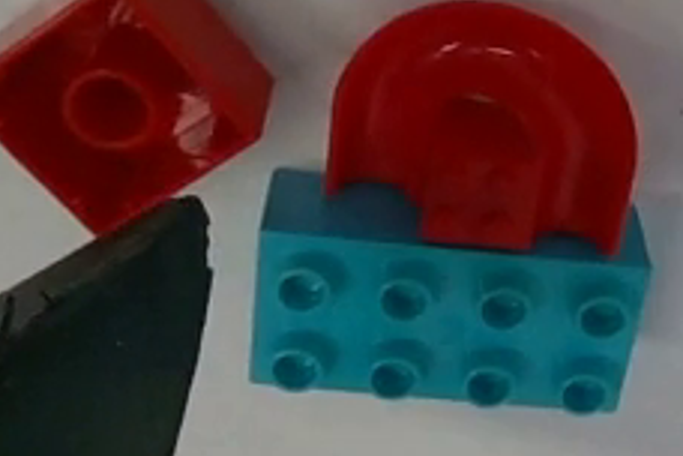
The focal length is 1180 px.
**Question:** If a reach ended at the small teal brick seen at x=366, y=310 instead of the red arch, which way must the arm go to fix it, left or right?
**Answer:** right

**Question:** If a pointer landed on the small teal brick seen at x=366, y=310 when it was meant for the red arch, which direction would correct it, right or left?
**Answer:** right

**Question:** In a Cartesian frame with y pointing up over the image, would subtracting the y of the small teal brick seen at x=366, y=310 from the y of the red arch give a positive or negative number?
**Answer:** positive

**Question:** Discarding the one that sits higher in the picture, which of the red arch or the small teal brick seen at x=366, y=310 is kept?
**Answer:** the small teal brick

